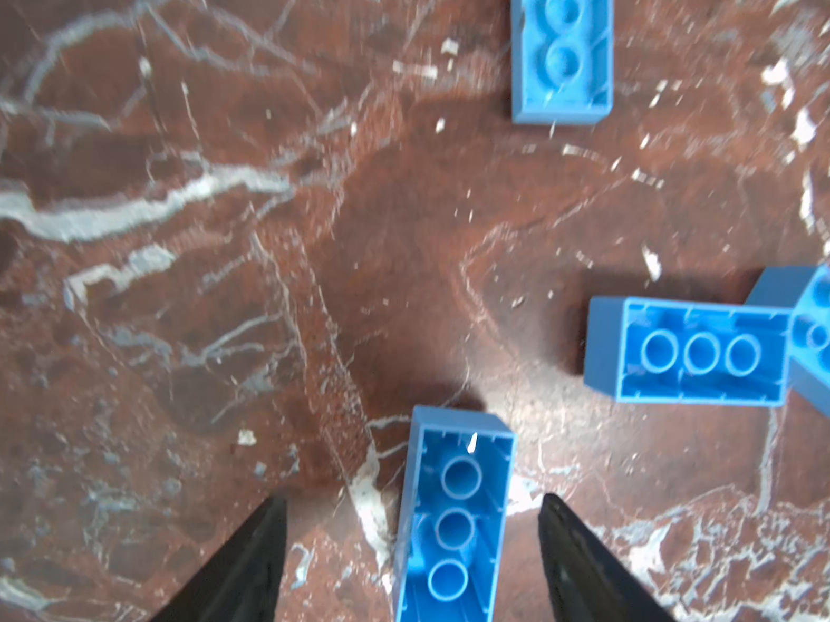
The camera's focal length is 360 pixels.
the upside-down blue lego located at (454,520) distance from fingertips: 1.2 inches
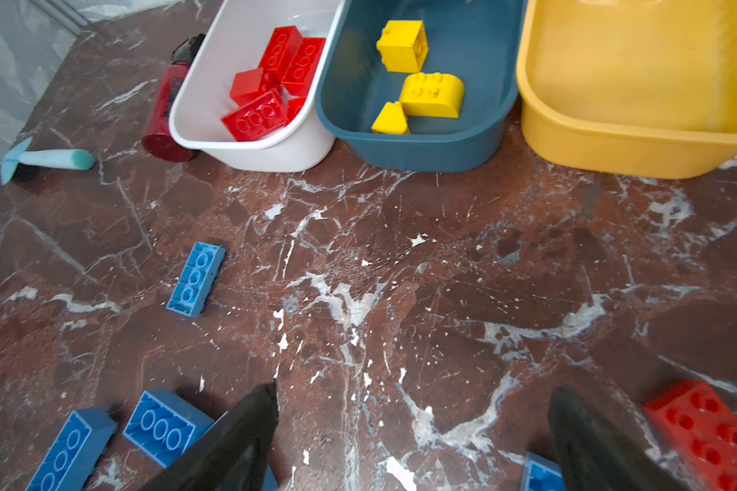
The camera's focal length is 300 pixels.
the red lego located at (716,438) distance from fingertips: 7.2 inches
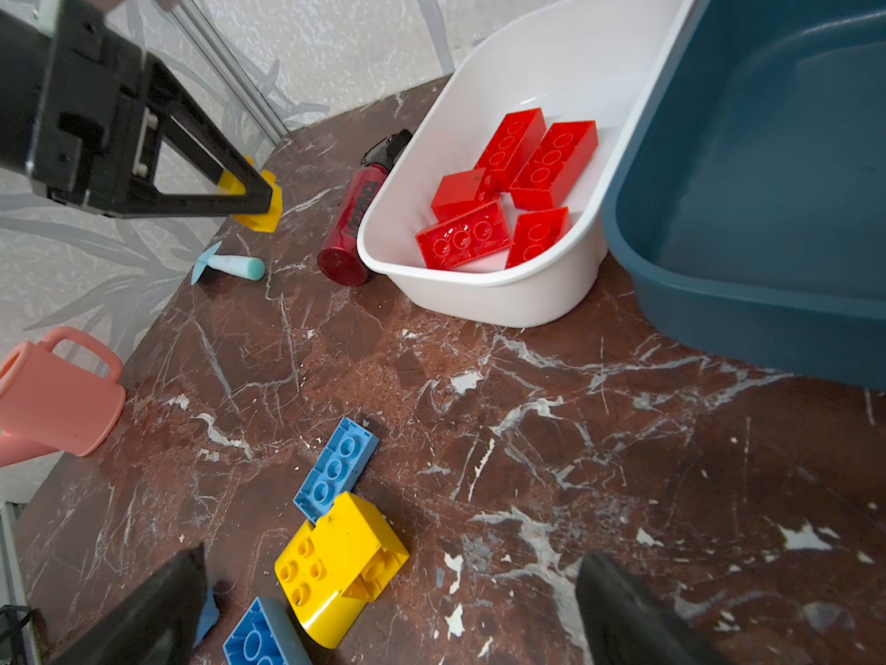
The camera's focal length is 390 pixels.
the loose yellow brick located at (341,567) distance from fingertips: 4.9 inches
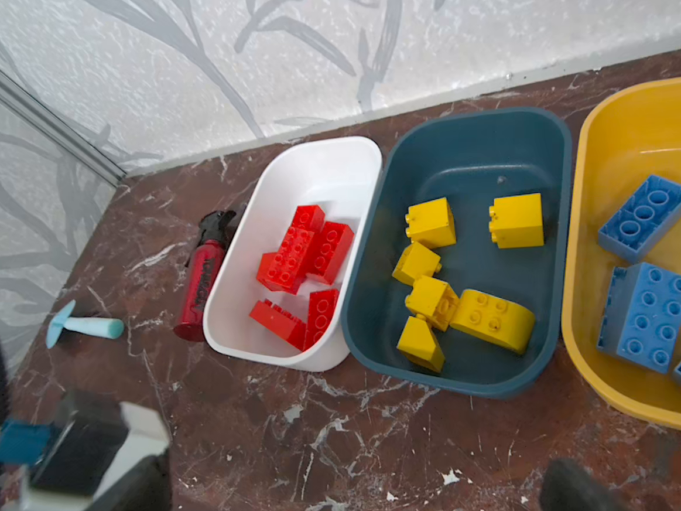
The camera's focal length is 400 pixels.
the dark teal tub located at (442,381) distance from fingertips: 7.6 inches
